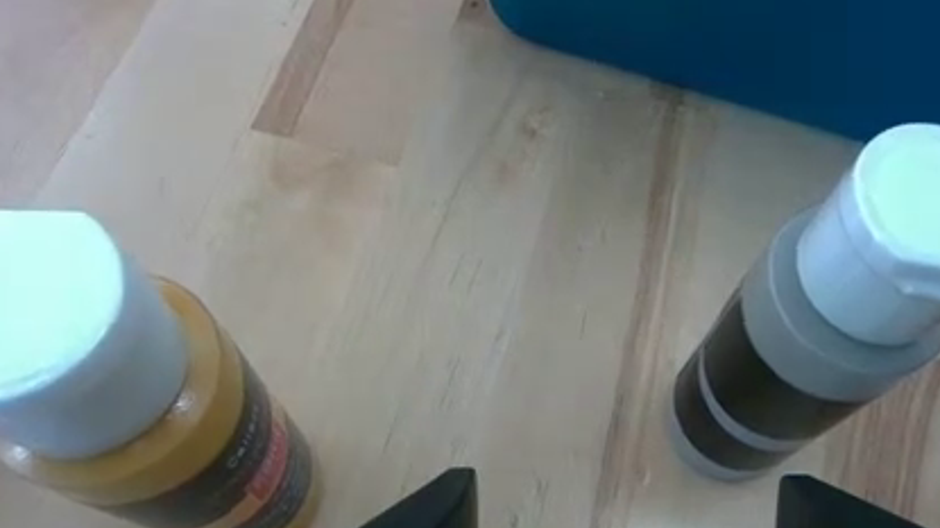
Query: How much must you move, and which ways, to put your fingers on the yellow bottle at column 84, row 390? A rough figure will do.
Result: Left 7 cm / up 2 cm / back 2 cm
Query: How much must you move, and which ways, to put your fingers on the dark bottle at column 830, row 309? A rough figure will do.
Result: Right 3 cm / up 3 cm / forward 1 cm
